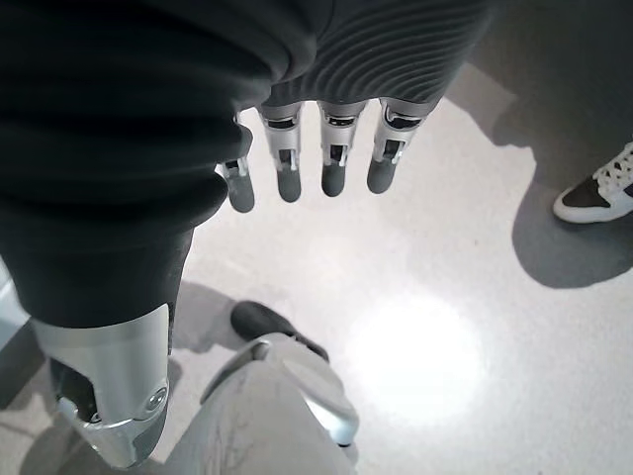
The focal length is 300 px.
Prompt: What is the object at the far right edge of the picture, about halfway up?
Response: A black and white shoe

Prompt: Quick one: depth of the spot at pixel (503,143), in centimetres?
Response: Around 62.9 cm.

Prompt: How far does the camera sit from the floor seen at (426,327), in centimetres?
Response: The camera is 57.1 cm from the floor seen at (426,327).

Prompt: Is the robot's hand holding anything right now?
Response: No, the fingers are hanging open over the floor with nothing in them.

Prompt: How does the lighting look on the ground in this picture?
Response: There is a bright, washed-out patch of glare on the pale floor, with darker shadows around it.

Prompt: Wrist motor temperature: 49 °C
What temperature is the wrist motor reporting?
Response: The wrist motor is reporting 49 °C.

